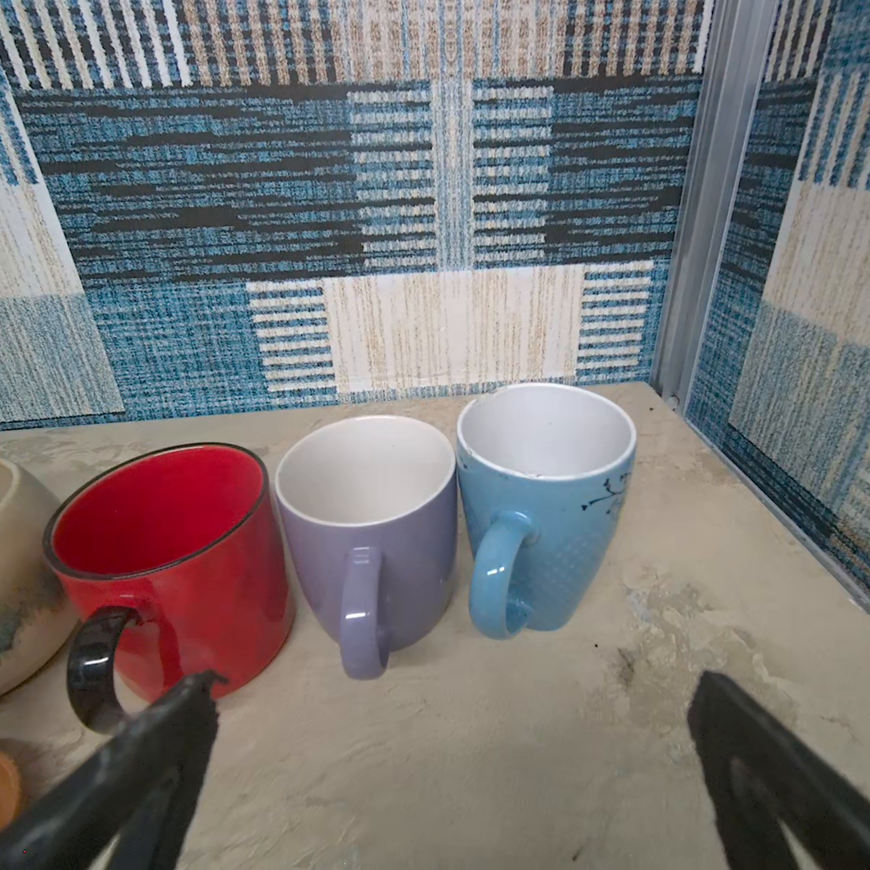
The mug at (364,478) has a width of 7.3 cm.
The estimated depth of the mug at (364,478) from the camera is 27.1 cm.
